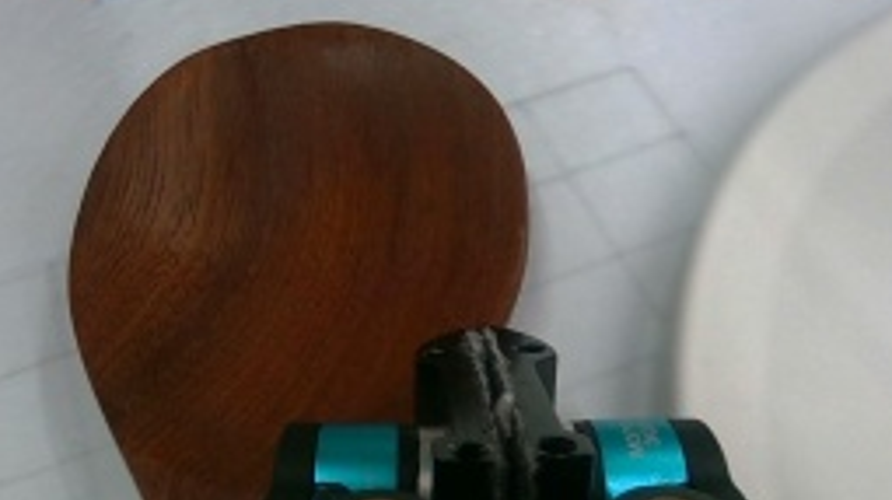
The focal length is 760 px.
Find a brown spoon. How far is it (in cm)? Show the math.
Position in the image: (302, 225)
Endpoints: (103, 411), (471, 77)
Apparent span = √((471 - 103)² + (411 - 77)²) = 497 px
Physical span ≈ 8.0 cm
Depth = focal length × physical span / apparent span = 760 × 8.0 / 497 = 12.2 cm
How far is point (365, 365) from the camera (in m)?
0.105
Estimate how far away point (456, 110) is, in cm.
12.6
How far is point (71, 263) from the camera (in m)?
0.122
